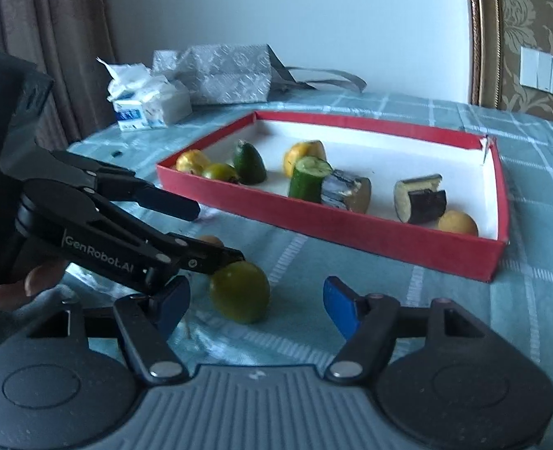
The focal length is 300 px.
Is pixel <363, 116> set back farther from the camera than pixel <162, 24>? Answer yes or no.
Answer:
No.
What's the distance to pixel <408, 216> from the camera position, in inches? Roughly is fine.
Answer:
9
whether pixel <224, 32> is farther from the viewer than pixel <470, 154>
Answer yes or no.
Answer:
Yes.
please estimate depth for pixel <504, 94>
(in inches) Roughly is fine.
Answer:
20
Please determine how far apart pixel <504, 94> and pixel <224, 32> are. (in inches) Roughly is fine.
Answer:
31
